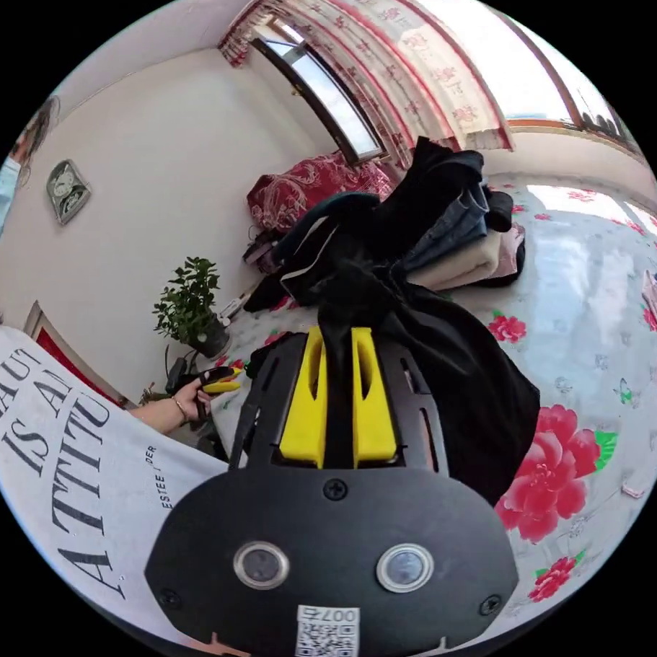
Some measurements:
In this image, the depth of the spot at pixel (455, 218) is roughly 321 mm.
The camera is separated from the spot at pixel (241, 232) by 1275 mm.
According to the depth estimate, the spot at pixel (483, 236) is 313 mm from the camera.
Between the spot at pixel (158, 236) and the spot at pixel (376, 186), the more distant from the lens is the spot at pixel (376, 186).
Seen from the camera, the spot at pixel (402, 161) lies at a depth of 1166 mm.
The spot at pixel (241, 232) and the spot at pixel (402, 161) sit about 1316 mm from each other.
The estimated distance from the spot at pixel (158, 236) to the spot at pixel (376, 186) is 1575 mm.
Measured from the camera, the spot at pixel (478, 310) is 394 mm away.
